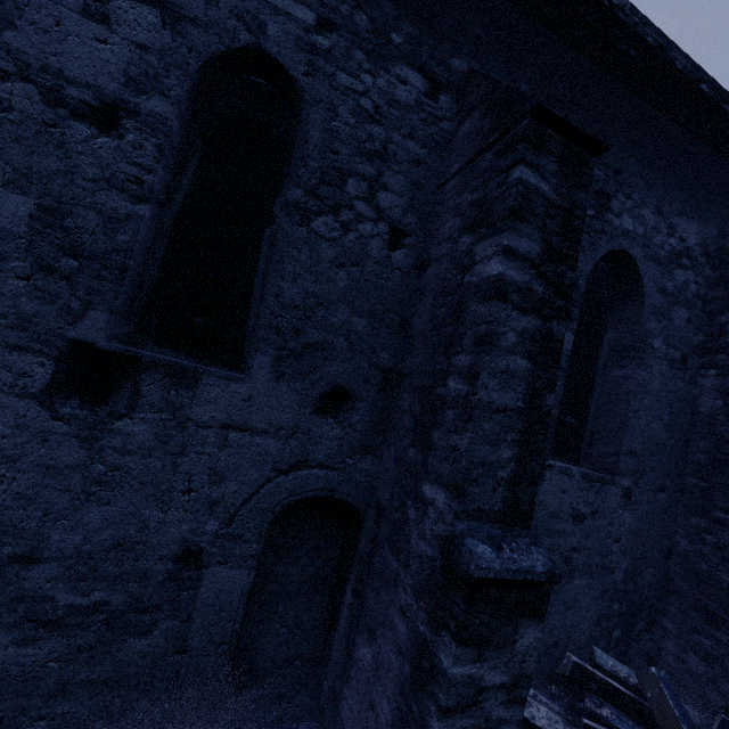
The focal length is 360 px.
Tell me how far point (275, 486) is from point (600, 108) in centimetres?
542

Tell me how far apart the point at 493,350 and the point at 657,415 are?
380cm

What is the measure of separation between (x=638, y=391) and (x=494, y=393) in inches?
133

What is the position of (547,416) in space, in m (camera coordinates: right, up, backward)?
(1.23, -0.35, -2.45)

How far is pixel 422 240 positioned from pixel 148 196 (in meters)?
2.29

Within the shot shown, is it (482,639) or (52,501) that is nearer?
(482,639)

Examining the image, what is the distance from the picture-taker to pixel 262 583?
10.0 feet

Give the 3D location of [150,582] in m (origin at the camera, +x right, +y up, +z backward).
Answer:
(-1.63, -1.66, -2.78)

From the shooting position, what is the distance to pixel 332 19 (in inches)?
124

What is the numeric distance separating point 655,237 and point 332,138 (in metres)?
4.18

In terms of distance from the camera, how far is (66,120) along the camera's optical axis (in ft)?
8.36

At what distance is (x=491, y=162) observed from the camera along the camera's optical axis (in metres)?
2.75

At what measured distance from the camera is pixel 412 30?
3410 millimetres

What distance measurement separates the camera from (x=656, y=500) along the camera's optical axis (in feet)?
15.3

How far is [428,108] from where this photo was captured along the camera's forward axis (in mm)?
3480

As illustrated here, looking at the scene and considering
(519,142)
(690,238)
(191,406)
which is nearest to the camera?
(519,142)

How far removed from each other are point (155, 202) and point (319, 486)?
2683 mm

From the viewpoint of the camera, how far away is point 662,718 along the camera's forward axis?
11.7 ft

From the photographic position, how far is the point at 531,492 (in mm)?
2395

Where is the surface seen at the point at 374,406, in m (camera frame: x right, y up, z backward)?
(0.09, -0.38, -3.35)

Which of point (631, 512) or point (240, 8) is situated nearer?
point (240, 8)

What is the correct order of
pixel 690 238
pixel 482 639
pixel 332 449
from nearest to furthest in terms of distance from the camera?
1. pixel 482 639
2. pixel 332 449
3. pixel 690 238

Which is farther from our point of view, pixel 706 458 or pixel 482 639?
pixel 706 458
